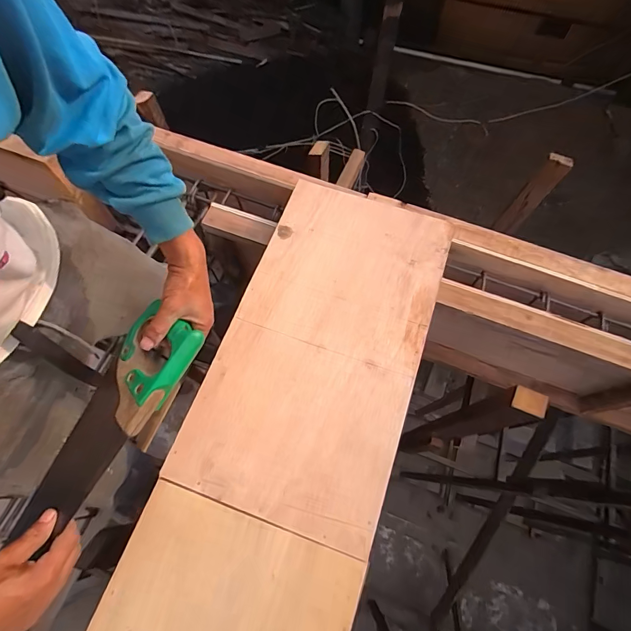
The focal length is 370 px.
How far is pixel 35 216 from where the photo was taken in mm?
538

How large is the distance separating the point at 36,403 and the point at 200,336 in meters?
0.298

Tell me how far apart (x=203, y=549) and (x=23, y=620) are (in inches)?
14.60

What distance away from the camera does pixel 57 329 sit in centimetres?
53.1

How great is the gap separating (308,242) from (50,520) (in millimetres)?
678

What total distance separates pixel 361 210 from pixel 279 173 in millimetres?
278

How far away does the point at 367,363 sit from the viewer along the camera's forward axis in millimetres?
773

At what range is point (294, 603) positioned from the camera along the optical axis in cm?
63.4

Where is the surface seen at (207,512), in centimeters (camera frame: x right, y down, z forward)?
(-21.1, 38.3, 72.5)

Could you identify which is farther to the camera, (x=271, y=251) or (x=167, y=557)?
(x=271, y=251)

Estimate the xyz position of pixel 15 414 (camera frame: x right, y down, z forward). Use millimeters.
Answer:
(-424, 140, 527)

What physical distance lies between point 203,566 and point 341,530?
0.849ft

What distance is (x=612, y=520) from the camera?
77.82 inches

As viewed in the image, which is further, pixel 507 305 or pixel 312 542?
pixel 507 305

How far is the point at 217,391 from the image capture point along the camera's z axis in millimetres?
746

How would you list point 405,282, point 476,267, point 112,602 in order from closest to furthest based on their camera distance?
point 112,602, point 405,282, point 476,267

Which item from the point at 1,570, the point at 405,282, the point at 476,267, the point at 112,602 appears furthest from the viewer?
the point at 476,267

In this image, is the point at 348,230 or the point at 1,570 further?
the point at 348,230

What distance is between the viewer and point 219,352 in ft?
2.561

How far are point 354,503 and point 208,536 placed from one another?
283mm

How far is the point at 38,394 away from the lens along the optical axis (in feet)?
1.814

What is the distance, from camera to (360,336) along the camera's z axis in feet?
2.617

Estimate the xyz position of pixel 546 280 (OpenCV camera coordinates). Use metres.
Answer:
(0.587, -0.089, 0.948)
